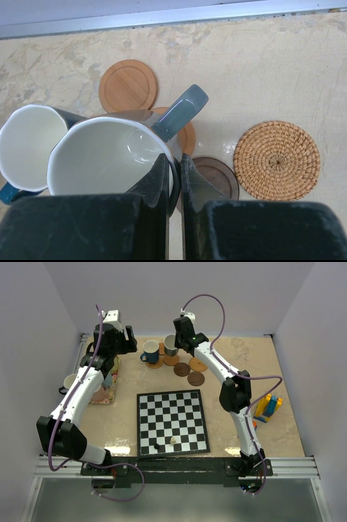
Query: From the camera's point of view, is the woven coaster @ 277,160 or the teal-grey cup @ 106,156 farther away?
Result: The woven coaster.
Query: From the camera's point of view, is the point at 286,119 or the point at 20,83 farther away?
Result: The point at 20,83.
Query: From the camera's point of view, is the point at 170,244 or the point at 19,54 farther away?
Result: The point at 19,54.
Query: From the camera's point of view, is the point at 31,69 or the point at 99,193 farther away?
Result: The point at 31,69.
Query: Estimate the distance that separates the teal-grey cup @ 106,156 and the woven coaster @ 277,160. Use cm.
Result: Looks like 21.6 cm.
Query: Range to the point at 159,9? Use cm.
Result: 32.9 cm, roughly.
Query: Compute the norm of the vector from the point at 19,54 to the point at 286,119. Use cm.
Result: roughly 43.3 cm
